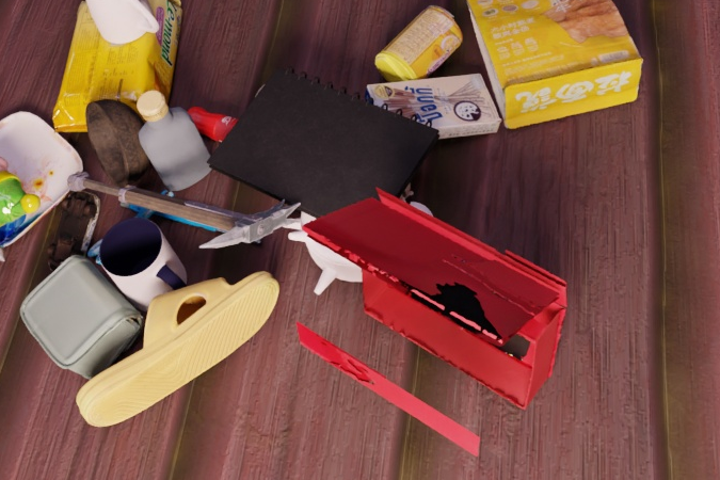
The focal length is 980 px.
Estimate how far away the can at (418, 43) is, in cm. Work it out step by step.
Opposite edges: (387, 80), (453, 16)
Actual size across the view ~ 11.9 cm
Size in the image = sqrt((453 - 387)**2 + (80 - 16)**2) = 92 px
Depth = focal length * actual size / size in the image = 980 * 11.9 / 92 = 126.8 cm
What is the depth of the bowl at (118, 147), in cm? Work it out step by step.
Opposite edges: (109, 99), (123, 185)
Actual size across the view ~ 11.6 cm
Size in the image = sqrt((123 - 109)**2 + (185 - 99)**2) = 87 px
Depth = focal length * actual size / size in the image = 980 * 11.6 / 87 = 130.7 cm
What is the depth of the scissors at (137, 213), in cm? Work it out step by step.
Opposite edges: (90, 257), (167, 190)
Actual size across the view ~ 12.9 cm
Size in the image = sqrt((167 - 90)**2 + (257 - 190)**2) = 102 px
Depth = focal length * actual size / size in the image = 980 * 12.9 / 102 = 123.9 cm
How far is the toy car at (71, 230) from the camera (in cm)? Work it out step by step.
Opposite edges: (74, 192), (55, 268)
Actual size across the view ~ 10.1 cm
Size in the image = sqrt((74 - 55)**2 + (268 - 192)**2) = 78 px
Depth = focal length * actual size / size in the image = 980 * 10.1 / 78 = 126.9 cm
